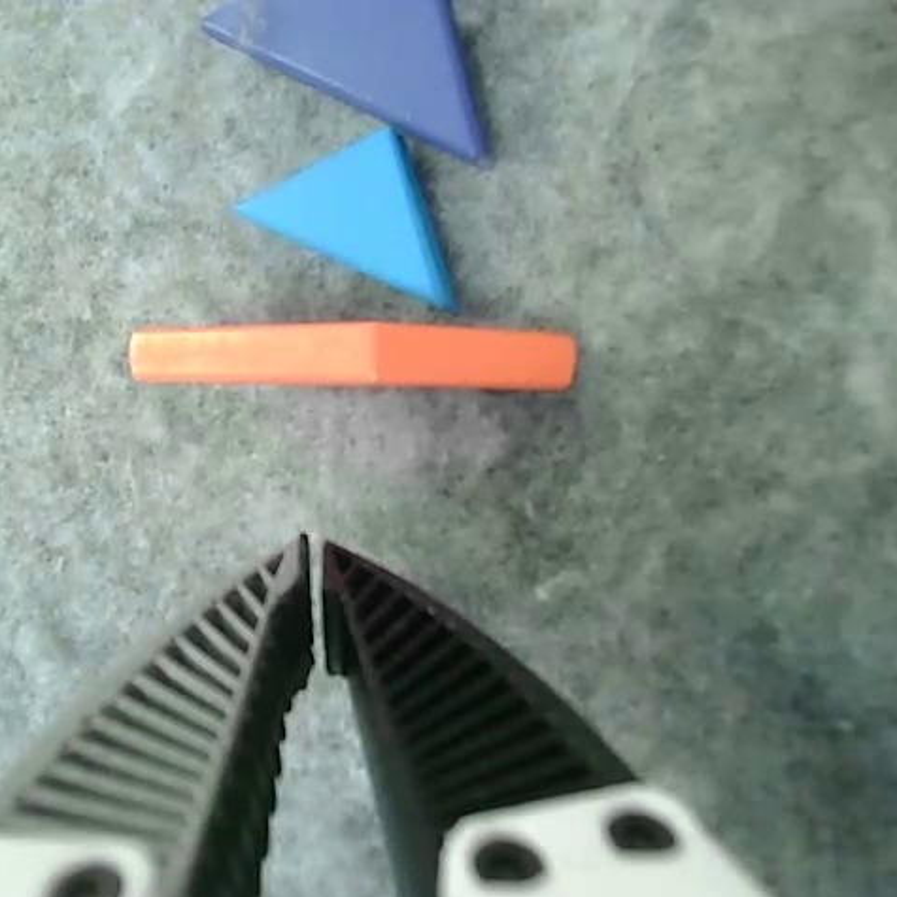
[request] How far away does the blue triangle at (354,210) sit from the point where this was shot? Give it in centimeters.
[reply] 16.6
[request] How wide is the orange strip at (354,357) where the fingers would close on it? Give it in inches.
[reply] 0.4
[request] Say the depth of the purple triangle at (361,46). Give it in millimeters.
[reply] 166
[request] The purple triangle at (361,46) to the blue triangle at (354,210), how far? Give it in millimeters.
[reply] 32
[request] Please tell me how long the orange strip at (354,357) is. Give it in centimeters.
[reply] 8.4
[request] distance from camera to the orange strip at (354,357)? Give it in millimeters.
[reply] 137
